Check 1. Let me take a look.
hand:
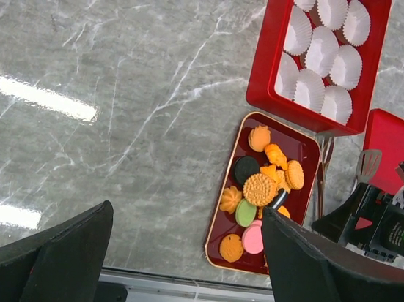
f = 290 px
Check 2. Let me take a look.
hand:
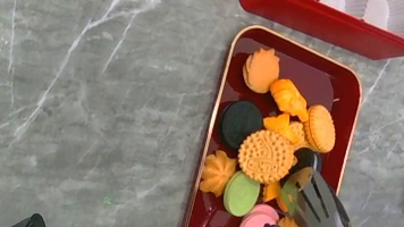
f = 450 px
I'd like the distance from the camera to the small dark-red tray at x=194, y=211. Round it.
around 41 centimetres
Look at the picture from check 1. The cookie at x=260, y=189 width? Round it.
around 5 centimetres
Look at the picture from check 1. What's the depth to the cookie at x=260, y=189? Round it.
around 41 centimetres
